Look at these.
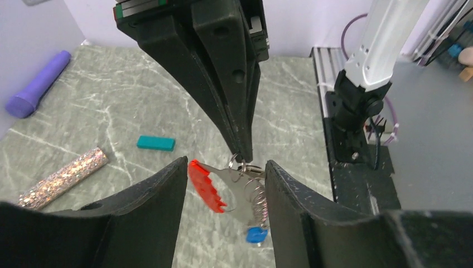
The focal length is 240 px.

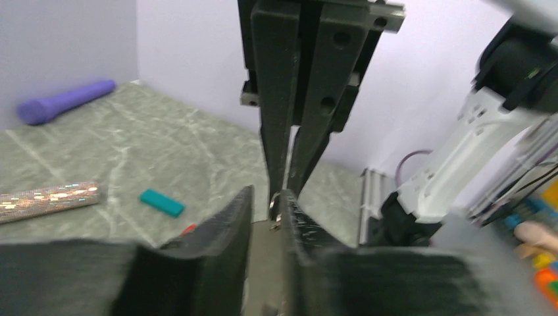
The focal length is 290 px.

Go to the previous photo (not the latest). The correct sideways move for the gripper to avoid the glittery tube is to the right.
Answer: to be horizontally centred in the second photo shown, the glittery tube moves right.
